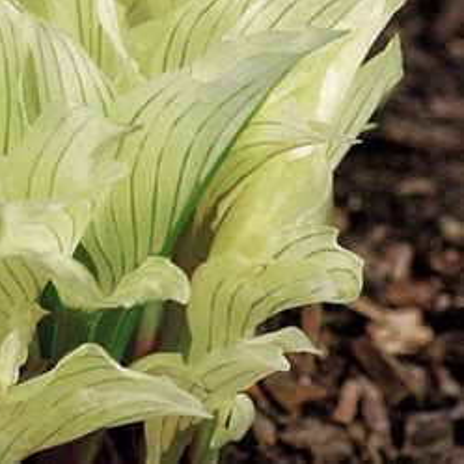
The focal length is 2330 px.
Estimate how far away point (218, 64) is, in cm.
71.9
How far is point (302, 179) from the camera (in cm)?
79.1
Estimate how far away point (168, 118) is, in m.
0.726
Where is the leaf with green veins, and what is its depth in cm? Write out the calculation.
Location: (183, 144)
Edge pixels: (94, 261), (269, 34)
Size in the image = √((269 - 94)² + (261 - 34)²) = 287 px
Physical size ≈ 9.0 cm
Depth = focal length · physical size / size in the image = 2330 · 9.0 / 287 = 73.1 cm
